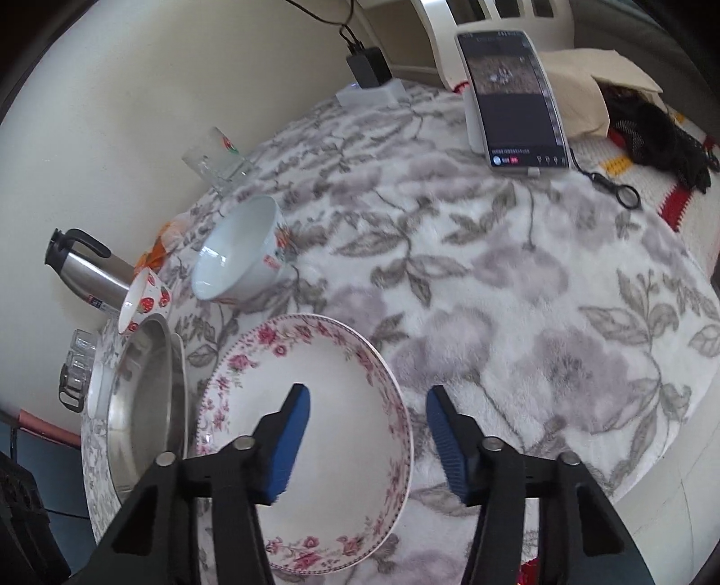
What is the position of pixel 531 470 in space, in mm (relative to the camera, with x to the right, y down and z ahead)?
(51, 47, 64)

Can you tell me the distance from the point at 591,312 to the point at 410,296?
0.124 metres

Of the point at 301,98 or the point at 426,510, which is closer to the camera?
the point at 426,510

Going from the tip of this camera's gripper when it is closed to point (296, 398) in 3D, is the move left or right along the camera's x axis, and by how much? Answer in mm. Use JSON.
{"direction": "left", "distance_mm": 29}

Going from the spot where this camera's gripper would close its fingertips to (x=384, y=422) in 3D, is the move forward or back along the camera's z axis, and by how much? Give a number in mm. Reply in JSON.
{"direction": "forward", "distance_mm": 24}

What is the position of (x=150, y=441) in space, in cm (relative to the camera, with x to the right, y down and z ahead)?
(-24.3, 14.1, 21.8)

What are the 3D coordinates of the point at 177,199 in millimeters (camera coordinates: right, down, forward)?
(-438, -274, 491)

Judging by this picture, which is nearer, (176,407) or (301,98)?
(176,407)

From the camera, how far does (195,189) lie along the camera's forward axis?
19.59 inches

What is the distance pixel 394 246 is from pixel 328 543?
8.50 inches

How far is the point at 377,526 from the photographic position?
11.9cm

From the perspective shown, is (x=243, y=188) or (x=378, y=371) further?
(x=243, y=188)

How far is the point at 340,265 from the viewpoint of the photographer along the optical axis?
223 millimetres

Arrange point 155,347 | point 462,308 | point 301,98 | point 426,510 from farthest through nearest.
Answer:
point 301,98
point 155,347
point 462,308
point 426,510

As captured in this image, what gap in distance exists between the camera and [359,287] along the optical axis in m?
0.206

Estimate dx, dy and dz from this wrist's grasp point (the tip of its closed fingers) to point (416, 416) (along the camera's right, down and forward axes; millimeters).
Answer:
(29, 22, 25)

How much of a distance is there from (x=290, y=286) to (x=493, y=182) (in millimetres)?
197

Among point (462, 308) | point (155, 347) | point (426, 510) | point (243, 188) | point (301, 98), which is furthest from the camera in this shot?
point (301, 98)

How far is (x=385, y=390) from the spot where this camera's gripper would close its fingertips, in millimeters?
25

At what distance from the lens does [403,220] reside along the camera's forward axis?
0.214 m

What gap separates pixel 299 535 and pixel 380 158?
0.349 m

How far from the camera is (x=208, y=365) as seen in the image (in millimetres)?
251

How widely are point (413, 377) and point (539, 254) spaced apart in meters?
0.119

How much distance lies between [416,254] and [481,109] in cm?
14.6

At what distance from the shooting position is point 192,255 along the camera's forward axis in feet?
1.191

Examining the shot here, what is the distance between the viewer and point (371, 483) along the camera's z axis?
0.142 meters

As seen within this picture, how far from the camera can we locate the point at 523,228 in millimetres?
169
